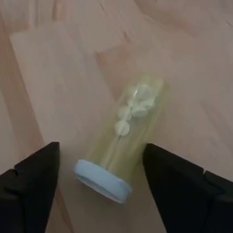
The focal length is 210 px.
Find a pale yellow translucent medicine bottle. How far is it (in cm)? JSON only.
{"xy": [127, 140], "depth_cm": 10.9}
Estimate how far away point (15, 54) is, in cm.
14.0
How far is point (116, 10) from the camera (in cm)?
15.7
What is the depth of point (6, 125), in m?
0.123
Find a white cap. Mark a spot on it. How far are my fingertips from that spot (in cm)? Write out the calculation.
Where the fingertips would meet: at (105, 155), depth ~ 11.0 cm
White cap: at (103, 180), depth ~ 9.5 cm
Ahead = object depth - fingertip depth = 9.5 - 11.0 = -1.5 cm
Right of the fingertips ~ -0.3 cm
Down from the fingertips ~ 0.9 cm
Straight-line distance = sqrt(ahead**2 + right**2 + down**2) = sqrt((-1.5)**2 + (-0.3)**2 + 0.9**2) = 1.8 cm
